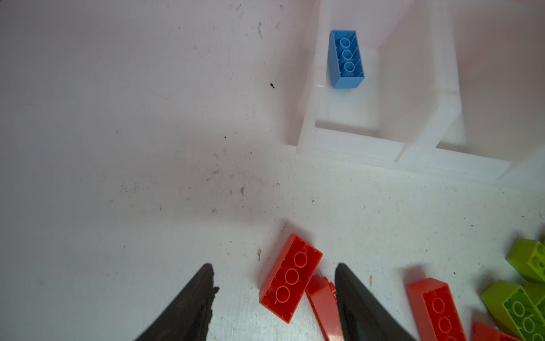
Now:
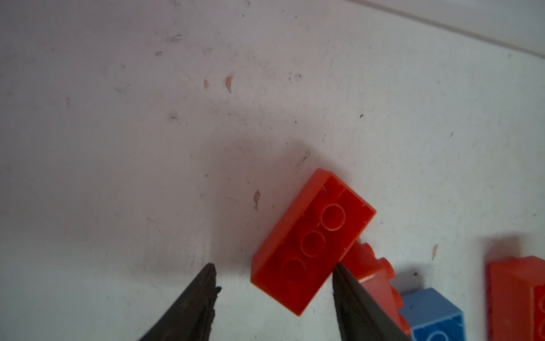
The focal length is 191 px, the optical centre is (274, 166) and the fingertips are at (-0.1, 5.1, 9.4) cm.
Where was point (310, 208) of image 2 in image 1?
[287, 255]
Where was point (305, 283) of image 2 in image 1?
[289, 301]
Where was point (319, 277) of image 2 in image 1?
[297, 296]
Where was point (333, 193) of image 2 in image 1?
[299, 246]
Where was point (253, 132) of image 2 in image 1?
[255, 215]
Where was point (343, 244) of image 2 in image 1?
[308, 275]
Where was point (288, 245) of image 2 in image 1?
[278, 278]
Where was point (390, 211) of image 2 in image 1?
[338, 255]
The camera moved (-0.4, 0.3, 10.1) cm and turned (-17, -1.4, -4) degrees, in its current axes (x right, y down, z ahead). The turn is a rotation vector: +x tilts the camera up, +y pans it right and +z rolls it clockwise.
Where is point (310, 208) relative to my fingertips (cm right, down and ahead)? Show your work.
Same point in image 1: (287, 255)
Lens distortion: small, but non-square pixels can throw off triangulation
Depth ~ 10.0 cm
Right of the camera ~ 1.9 cm
Down from the camera ~ 2.0 cm
Offset = (right, down, depth) - fingertips = (1.9, 2.0, 10.0) - (-0.1, 5.1, 9.4) = (2.0, -3.1, 0.6) cm
Would the fingertips close on that exact spot? no
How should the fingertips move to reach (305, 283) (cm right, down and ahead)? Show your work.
Same point in image 1: (289, 301)
Lens distortion: small, but non-square pixels can throw off triangulation
Depth ~ 9.9 cm
Right of the camera ~ 1.6 cm
Down from the camera ~ 5.6 cm
Offset = (right, down, depth) - fingertips = (1.6, 5.6, 9.9) - (-0.1, 5.1, 9.4) = (1.7, 0.5, 0.5) cm
Would the fingertips close on that exact spot? yes
